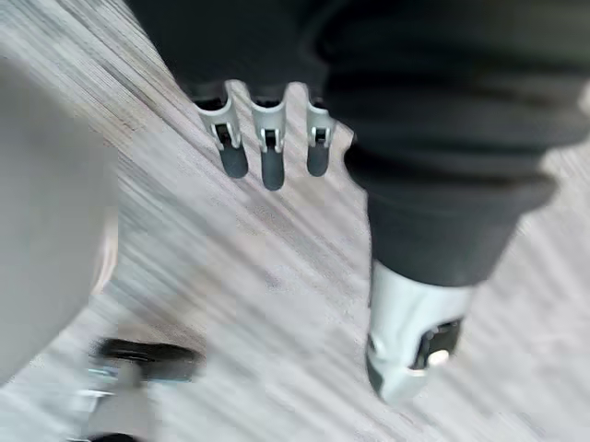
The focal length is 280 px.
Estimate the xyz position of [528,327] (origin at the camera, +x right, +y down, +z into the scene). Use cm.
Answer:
(81.3, 35.9, 101.5)

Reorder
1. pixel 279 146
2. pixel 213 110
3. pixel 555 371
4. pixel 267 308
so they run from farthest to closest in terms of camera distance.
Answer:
pixel 555 371, pixel 267 308, pixel 279 146, pixel 213 110

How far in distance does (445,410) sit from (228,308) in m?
0.719

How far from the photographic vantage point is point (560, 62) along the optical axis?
4.4 cm

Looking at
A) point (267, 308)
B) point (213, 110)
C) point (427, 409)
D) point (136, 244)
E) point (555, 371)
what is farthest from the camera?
point (555, 371)

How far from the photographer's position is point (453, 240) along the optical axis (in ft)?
0.182

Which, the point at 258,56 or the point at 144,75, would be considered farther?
the point at 144,75

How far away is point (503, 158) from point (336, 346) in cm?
71.3

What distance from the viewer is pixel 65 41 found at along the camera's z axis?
0.495 metres

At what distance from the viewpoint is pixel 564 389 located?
43.15 inches

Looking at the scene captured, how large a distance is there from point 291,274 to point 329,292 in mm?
111

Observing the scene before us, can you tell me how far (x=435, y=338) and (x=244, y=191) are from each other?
1.921 feet

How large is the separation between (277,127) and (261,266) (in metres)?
0.504

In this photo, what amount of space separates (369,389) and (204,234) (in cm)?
57.0

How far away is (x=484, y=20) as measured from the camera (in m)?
0.038

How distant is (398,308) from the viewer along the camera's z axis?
0.214 feet

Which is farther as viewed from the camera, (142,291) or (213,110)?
(142,291)

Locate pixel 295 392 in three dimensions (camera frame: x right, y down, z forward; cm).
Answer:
(-2.0, 38.1, 64.8)

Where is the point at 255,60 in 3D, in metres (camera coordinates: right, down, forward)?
(-0.011, -0.040, 0.067)

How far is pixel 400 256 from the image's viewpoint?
61mm

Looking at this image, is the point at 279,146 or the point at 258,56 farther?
the point at 279,146

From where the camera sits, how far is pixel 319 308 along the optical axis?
2.227ft

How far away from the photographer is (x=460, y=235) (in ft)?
0.180
